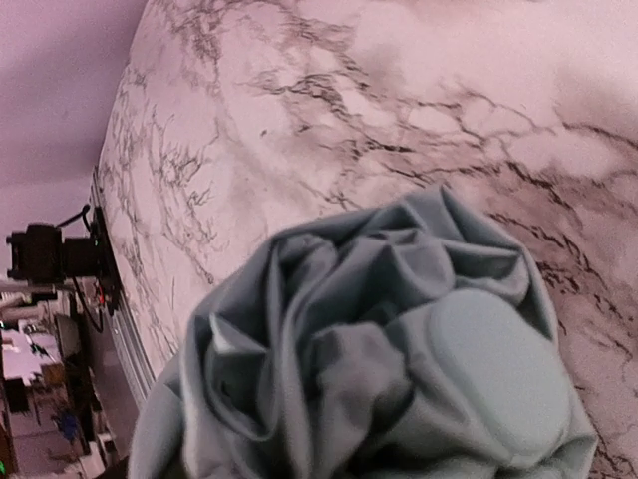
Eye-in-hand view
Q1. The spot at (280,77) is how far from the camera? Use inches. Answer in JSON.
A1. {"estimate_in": 6.7}

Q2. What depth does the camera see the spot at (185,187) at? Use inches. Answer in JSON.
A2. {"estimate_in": 9.7}

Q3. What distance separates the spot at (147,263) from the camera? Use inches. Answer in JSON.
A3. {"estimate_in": 12.4}

